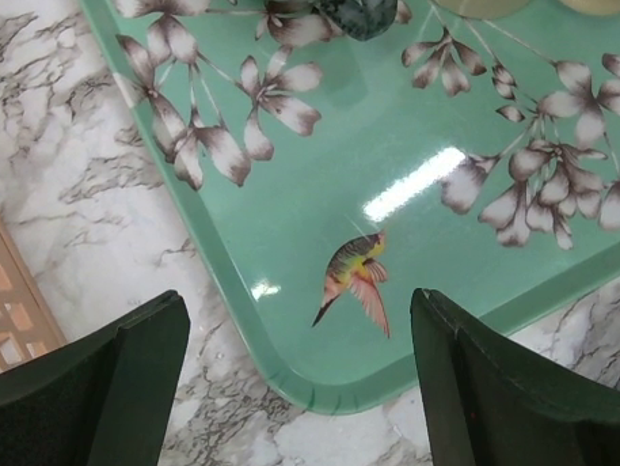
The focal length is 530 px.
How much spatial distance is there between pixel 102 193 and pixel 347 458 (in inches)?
7.29

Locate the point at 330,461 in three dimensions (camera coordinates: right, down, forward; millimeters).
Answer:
(10, 116, 268)

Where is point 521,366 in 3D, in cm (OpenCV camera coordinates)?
(3.6, 2.3, 8.9)

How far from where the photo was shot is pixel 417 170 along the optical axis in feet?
0.913

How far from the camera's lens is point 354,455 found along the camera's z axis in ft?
0.883

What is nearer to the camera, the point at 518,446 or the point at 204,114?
the point at 518,446

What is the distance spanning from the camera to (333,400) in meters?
0.258

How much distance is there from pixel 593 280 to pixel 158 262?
0.222 m

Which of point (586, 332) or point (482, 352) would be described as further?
point (586, 332)

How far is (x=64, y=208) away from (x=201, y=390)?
11.7 cm

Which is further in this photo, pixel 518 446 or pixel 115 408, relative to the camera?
pixel 115 408

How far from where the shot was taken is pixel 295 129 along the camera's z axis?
27.9 cm

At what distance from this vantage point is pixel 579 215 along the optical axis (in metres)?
0.279

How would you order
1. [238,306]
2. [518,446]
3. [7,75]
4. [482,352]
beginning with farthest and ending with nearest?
[7,75]
[238,306]
[482,352]
[518,446]

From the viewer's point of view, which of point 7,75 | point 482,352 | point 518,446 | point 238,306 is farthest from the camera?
point 7,75

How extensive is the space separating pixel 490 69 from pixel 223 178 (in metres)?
0.154

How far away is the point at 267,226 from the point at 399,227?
2.68 inches

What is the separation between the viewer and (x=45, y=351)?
9.76 inches

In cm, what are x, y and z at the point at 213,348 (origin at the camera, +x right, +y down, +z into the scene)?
(-4.9, 5.9, 27.2)

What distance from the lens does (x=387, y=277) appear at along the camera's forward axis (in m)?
0.273

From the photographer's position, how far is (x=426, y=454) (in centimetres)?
27.0

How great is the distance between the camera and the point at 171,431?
267mm

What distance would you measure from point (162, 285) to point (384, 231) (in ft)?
0.386
